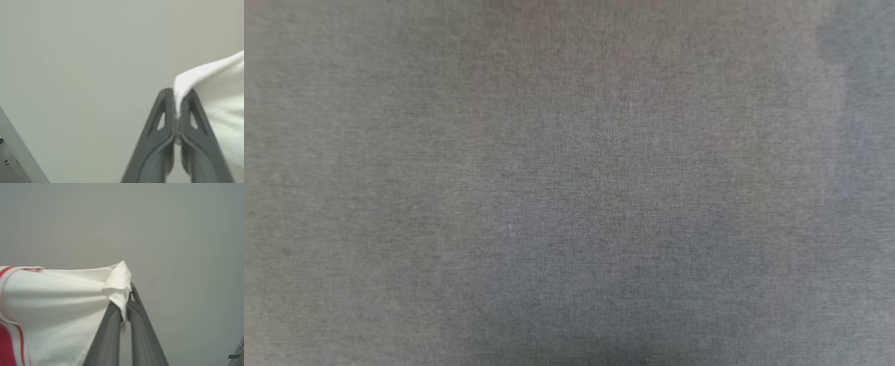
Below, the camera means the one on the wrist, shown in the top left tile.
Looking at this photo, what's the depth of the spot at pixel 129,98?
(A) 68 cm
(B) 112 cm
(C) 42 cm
(C) 42 cm
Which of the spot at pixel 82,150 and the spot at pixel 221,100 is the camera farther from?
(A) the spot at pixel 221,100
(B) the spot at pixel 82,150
(B) the spot at pixel 82,150
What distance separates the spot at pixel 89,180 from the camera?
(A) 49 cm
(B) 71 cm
(A) 49 cm
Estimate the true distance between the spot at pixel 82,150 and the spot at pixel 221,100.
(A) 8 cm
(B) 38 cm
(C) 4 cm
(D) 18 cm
(B) 38 cm
